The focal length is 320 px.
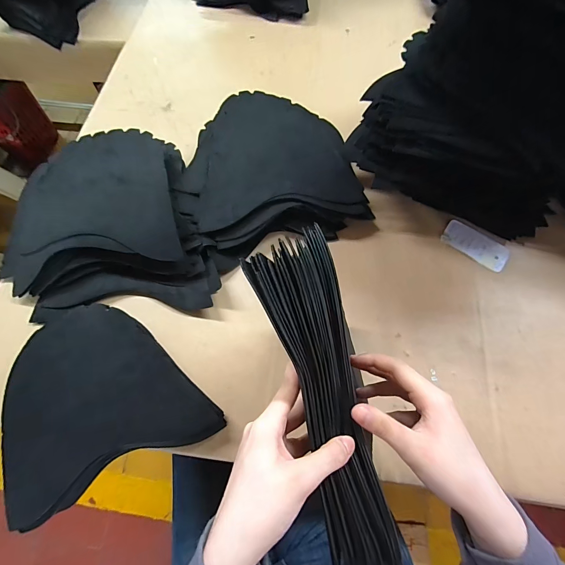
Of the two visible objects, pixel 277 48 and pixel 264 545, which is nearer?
pixel 264 545

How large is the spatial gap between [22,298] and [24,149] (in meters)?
1.438

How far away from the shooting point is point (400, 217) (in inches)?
21.06

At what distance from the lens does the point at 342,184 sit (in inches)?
20.38

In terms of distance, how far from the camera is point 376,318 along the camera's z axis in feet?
1.557

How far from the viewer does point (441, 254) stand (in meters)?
0.509

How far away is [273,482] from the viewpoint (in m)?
0.224

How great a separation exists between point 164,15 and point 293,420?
946 millimetres

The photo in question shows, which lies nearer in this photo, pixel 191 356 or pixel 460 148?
pixel 460 148

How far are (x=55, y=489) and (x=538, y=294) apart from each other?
702 millimetres

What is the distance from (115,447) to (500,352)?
0.527 metres

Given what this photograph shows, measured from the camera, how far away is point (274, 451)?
0.794 ft

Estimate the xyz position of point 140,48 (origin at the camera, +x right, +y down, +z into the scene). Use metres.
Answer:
(-0.323, -0.531, 0.715)

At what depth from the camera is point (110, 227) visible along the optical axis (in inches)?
18.58

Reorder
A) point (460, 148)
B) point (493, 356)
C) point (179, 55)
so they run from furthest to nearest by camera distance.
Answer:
1. point (179, 55)
2. point (493, 356)
3. point (460, 148)

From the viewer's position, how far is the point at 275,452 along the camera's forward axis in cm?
24.2

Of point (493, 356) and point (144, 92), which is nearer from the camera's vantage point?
point (493, 356)

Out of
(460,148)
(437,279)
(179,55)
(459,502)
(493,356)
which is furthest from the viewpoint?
(179,55)

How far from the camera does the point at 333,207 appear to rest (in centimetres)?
49.7

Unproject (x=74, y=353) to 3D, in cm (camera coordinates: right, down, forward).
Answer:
(-26.5, 9.0, 40.1)

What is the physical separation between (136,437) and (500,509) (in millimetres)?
380

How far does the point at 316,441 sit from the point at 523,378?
0.349 meters

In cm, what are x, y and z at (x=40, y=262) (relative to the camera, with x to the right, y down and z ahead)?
(-35.4, -3.0, 46.2)
